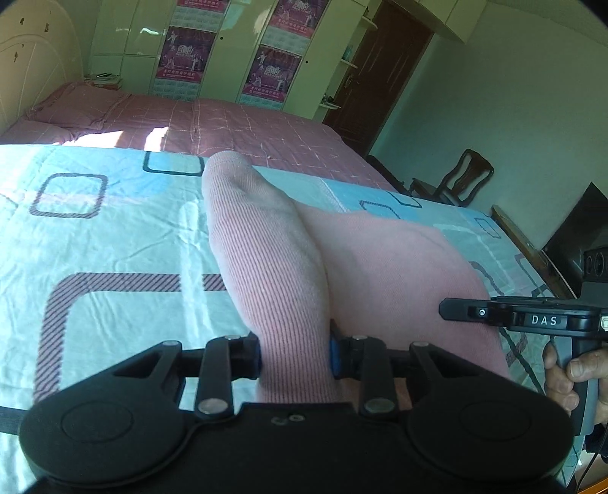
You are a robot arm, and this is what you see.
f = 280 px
(1) Please report the distance between the lens and the surface at (x=349, y=186). In m, please.
Solution: The camera is 0.613 m from the surface at (x=349, y=186).
(2) I need to know if the surface at (x=195, y=241) is closer than 0.2 m to the camera.
Solution: no
(3) what depth is the surface at (x=85, y=321) at
In m, please.
Solution: It's about 0.195 m away.
(4) how far the surface at (x=195, y=241) from the surface at (x=85, y=321)
In m, please.
Solution: Around 0.162 m, point to point.
